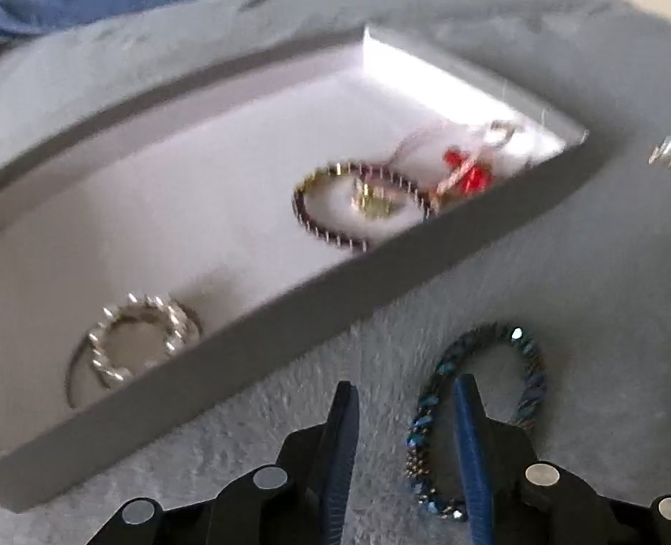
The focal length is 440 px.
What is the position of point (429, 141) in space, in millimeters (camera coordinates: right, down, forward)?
(51, -74, 237)

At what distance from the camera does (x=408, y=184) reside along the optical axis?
0.649 ft

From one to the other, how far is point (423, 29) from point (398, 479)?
42.4 centimetres

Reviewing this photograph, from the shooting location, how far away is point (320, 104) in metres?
0.27

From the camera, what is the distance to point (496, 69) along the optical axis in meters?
0.32

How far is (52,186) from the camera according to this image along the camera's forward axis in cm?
22.9

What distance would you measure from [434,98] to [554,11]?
406 mm

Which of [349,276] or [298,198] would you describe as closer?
[349,276]

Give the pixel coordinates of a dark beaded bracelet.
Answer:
[365, 202]

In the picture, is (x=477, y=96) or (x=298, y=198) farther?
(x=477, y=96)

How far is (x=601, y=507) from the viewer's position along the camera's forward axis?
0.06 metres

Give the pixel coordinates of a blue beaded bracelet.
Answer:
[421, 435]

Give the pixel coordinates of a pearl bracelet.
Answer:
(139, 335)

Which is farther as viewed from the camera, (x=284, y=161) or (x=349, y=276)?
(x=284, y=161)

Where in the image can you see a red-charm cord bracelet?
(469, 166)

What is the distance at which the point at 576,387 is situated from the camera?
0.439 feet

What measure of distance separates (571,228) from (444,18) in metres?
0.36

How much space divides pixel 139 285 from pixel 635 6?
33.34 inches

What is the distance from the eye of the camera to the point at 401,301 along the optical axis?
0.17m

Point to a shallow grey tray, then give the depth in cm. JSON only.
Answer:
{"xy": [279, 328], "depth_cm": 13.2}

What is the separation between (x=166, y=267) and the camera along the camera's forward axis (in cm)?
18.6

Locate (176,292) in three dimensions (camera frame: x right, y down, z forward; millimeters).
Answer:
(-67, 8, 176)
